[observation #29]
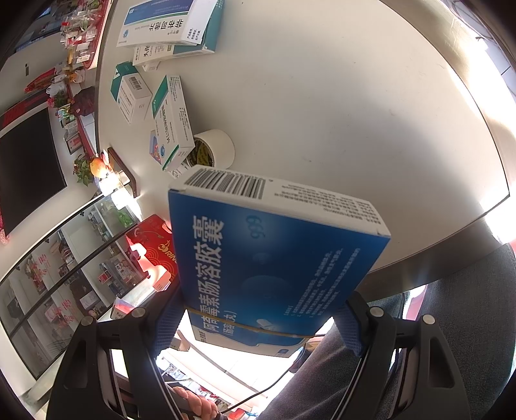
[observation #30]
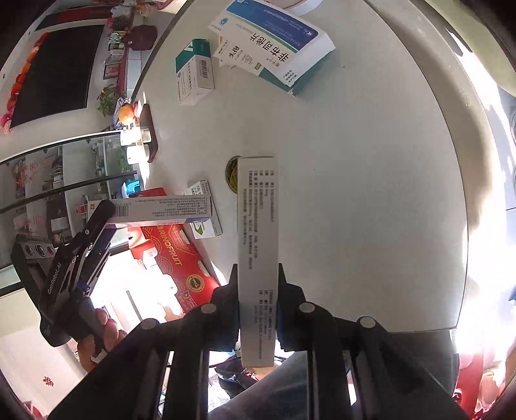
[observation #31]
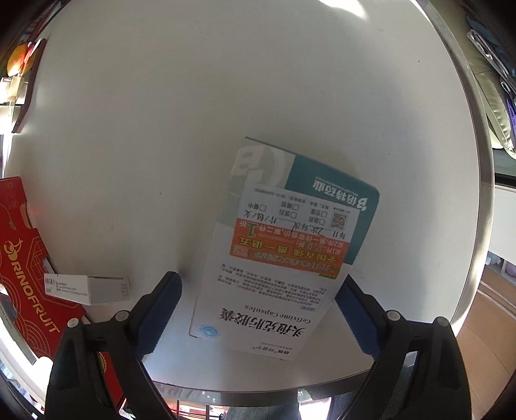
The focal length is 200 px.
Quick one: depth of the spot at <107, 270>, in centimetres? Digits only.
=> 13.2
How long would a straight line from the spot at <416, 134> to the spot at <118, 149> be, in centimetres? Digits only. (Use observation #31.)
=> 26.5
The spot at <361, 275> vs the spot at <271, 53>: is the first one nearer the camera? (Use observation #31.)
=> Nope.
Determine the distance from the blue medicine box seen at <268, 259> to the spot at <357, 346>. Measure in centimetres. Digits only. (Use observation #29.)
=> 5.6
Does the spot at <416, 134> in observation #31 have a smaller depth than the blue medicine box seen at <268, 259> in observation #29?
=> Nope.
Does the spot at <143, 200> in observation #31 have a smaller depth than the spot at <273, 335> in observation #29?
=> Nope.
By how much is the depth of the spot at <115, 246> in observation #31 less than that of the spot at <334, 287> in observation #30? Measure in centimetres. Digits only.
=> 7.5
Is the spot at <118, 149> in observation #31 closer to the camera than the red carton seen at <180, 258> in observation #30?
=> Yep.
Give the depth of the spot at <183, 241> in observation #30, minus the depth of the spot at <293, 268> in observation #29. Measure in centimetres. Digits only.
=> 30.2
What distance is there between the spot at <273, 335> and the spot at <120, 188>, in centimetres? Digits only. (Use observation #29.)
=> 54.7
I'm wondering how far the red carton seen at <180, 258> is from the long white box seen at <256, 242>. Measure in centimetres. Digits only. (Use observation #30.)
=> 32.5
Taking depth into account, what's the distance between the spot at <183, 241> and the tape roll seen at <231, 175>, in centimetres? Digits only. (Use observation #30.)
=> 19.4
